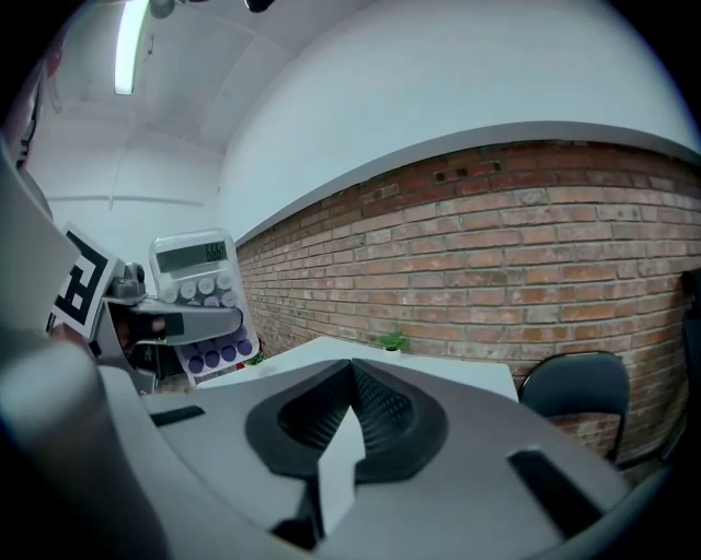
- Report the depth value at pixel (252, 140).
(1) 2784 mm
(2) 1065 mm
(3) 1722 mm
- 2
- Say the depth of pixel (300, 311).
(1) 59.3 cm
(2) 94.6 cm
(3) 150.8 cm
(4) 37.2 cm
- 2
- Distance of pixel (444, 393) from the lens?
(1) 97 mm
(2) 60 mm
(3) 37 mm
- 2
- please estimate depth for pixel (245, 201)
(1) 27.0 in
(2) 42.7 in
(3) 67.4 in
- 2
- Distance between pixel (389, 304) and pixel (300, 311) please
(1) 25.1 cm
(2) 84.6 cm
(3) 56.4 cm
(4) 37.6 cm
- 3
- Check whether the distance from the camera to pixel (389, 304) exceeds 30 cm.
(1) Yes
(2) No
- 1
